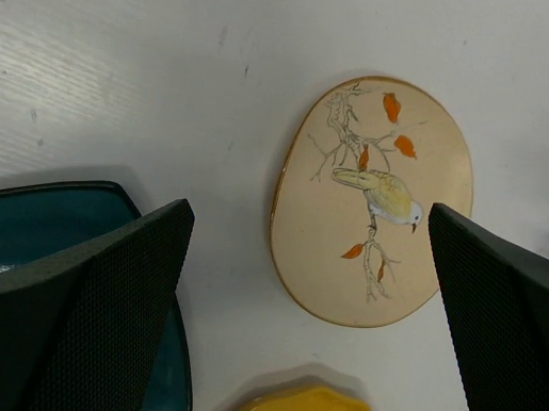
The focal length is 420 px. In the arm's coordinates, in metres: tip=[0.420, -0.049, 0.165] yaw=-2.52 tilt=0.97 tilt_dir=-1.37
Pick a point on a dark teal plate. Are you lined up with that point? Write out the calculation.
Dark teal plate: pixel (35, 222)
Spot straight below the gripper: (200, 177)
Offset right in the image ≈ -0.093 m
Offset up in the image ≈ -0.020 m
Image right, in the arm's axes = (cos(yaw), sin(yaw)) = (cos(-2.52), sin(-2.52)) = (-0.813, -0.582)
Image up, in the arm's axes = (-sin(yaw), cos(yaw)) = (0.582, -0.813)
Move = offset right × image right + offset up × image up = -0.093 × (-0.813, -0.582) + (-0.020) × (0.582, -0.813) = (0.064, 0.070) m
Target = tip + move = (0.420, -0.049) + (0.064, 0.070) = (0.484, 0.021) m
Distance to move = √(0.064² + 0.070²) = 0.095 m
Lined up (within 0.02 m)? 0.095 ≥ 0.02, so no
